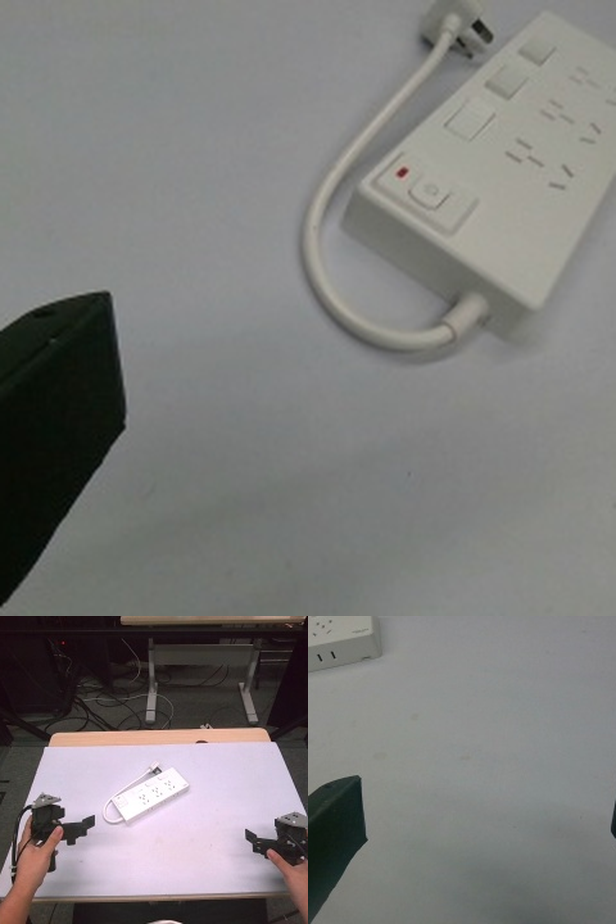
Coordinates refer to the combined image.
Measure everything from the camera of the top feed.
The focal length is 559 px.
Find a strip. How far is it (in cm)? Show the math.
Location: (509, 168)
Edge pixels: (428, 117), (590, 211)
Size in pixels = √((590 − 428)² + (211 − 117)²) = 187 px
Physical size ≈ 8.2 cm
Depth = focal length × physical size ÷ size in pixels = 559 × 8.2 ÷ 187 = 24.5 cm
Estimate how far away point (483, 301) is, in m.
0.21
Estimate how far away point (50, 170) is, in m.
0.22
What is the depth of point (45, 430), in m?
0.07
